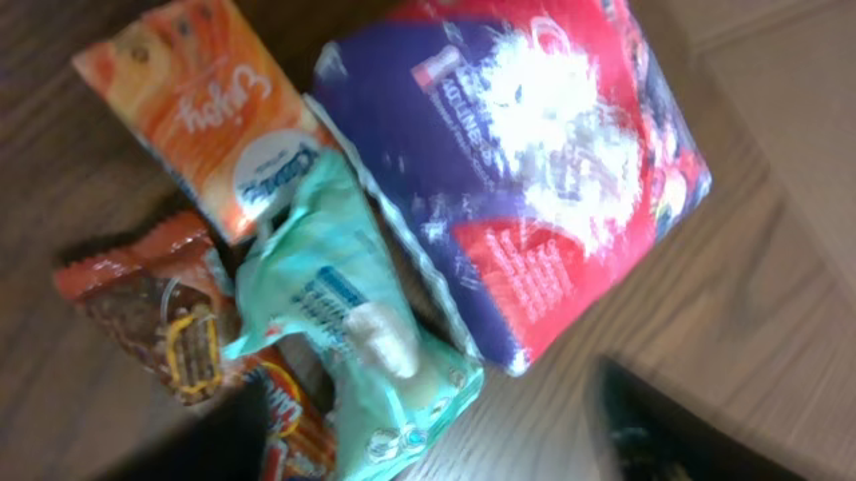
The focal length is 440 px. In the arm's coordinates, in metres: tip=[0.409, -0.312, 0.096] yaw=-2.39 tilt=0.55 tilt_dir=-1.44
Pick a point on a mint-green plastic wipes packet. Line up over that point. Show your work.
Mint-green plastic wipes packet: at (318, 289)
Going straight down, the gripper lands at: (365, 338)
Gap right in the image ~ -0.016 m
Gap up in the image ~ 0.016 m
Image right, in the arm's axes = (cos(yaw), sin(yaw)) = (cos(-2.39), sin(-2.39)) = (-0.731, -0.683)
Image up, in the arm's axes = (-sin(yaw), cos(yaw)) = (0.683, -0.731)
Move = gap right * image right + gap up * image up = -0.016 * (-0.731, -0.683) + 0.016 * (0.683, -0.731) = (0.023, -0.001) m
New position = tip + move = (0.409, -0.312) + (0.023, -0.001) = (0.432, -0.313) m
Length of the move = sqrt(0.023**2 + (-0.001)**2) = 0.023 m
Lined up already (within 0.02 m)? 0.023 >= 0.02, so no
